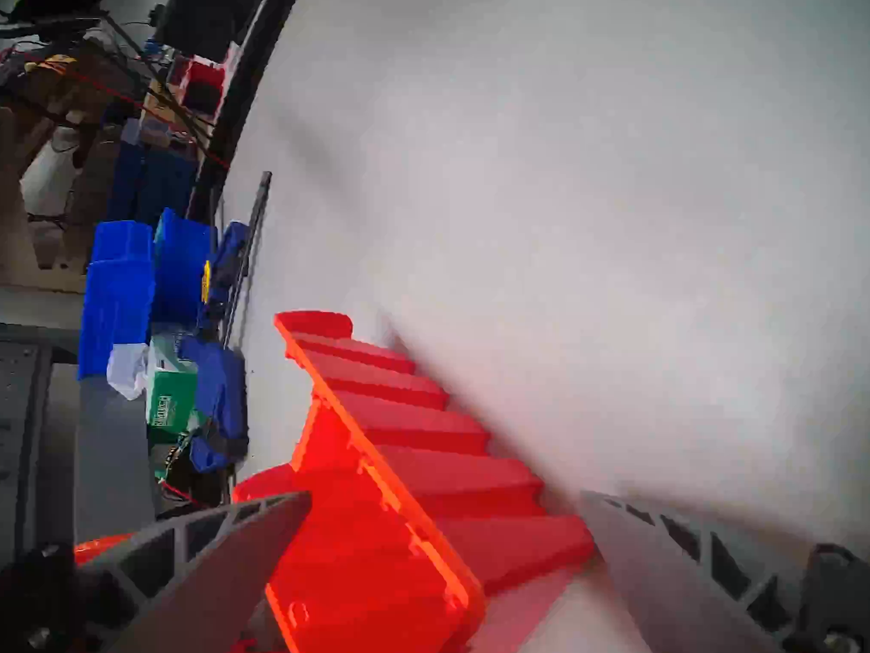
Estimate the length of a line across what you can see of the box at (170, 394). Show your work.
Real span ≈ 13.0 cm
Edge pixels: (170, 432), (172, 331)
Apparent span = sqrt((172 - 170)^2 + (432 - 331)^2) = 101 px
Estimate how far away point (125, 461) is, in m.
0.433
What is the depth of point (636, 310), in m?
0.137
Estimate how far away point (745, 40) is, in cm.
10.7
